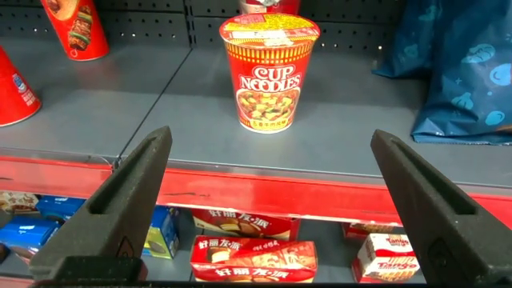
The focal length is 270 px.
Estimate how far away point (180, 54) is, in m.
0.457
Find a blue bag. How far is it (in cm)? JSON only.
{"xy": [465, 116], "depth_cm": 27.1}
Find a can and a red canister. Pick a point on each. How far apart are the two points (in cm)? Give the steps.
Can: pixel (72, 13), depth: about 38.8 cm
Red canister: pixel (20, 103), depth: about 30.6 cm
Difference across the image: about 14.7 cm
Depth difference = 38.8 - 30.6 = 8.2 cm
Total distance = sqrt(difference across the image^2 + depth difference^2) = sqrt(14.7^2 + 8.2^2) = 16.8 cm
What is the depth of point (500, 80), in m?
0.252
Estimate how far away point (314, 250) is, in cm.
51.3
